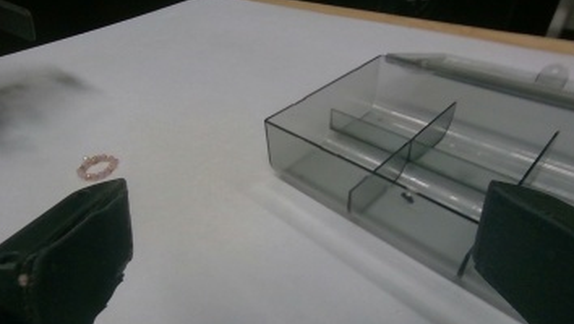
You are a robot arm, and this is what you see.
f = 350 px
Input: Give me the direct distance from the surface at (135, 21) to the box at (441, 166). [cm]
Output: 52.2cm
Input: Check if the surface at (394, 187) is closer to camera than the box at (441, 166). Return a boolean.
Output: true
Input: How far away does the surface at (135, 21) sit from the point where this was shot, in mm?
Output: 553mm
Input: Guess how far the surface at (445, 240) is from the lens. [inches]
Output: 6.1in
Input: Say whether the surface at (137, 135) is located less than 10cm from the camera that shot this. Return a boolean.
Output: false
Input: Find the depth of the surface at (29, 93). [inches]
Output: 14.2in
